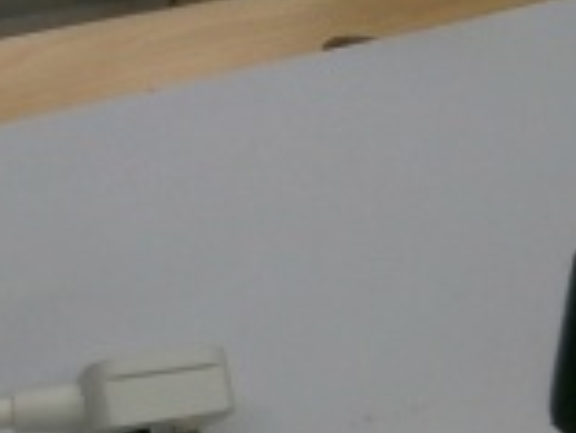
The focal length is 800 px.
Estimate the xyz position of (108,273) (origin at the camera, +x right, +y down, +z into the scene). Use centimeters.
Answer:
(-5.8, 1.8, 25.2)

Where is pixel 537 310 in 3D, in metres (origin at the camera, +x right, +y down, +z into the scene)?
(0.082, 0.032, 0.284)

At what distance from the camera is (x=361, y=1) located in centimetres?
49.3

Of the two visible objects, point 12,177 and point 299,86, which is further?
point 299,86

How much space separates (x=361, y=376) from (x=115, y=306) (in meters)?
0.08

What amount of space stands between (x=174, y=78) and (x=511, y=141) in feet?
0.51

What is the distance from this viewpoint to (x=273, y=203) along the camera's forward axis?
11.71 inches

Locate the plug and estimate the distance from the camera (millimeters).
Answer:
[163, 401], 182 millimeters

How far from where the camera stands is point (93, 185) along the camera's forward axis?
0.28 metres

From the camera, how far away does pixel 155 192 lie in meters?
0.29

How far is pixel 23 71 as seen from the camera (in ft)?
1.21

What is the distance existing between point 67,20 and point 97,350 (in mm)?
1536

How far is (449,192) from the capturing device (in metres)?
0.33

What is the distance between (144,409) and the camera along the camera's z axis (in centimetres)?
18.0

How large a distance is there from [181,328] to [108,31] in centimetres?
22.3

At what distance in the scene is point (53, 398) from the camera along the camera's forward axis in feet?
0.60

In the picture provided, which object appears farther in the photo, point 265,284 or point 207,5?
point 207,5
